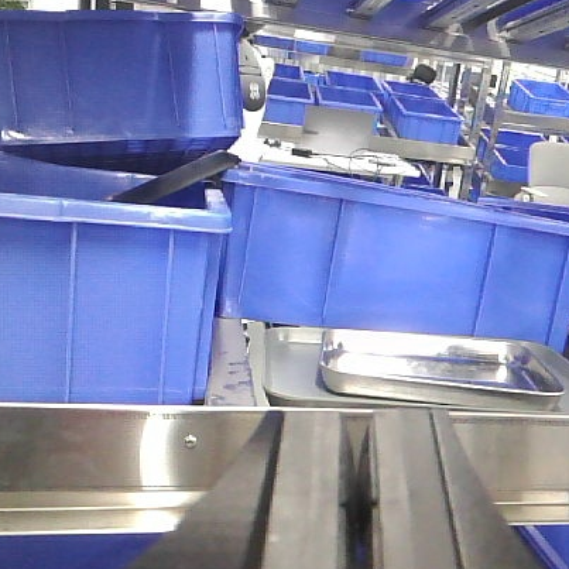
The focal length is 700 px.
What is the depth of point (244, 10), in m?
1.205
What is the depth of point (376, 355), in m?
0.769
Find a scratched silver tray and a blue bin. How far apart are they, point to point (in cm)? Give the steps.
Scratched silver tray: at (384, 353), depth ~ 78.5 cm
Blue bin: at (325, 252), depth ~ 82.0 cm
Offset across the image ~ 13.3 cm
Depth offset = 82.0 - 78.5 = 3.5 cm
Total distance = sqrt(offset across the image**2 + depth offset**2) = sqrt(13.3**2 + 3.5**2) = 13.8 cm
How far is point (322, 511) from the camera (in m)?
0.089
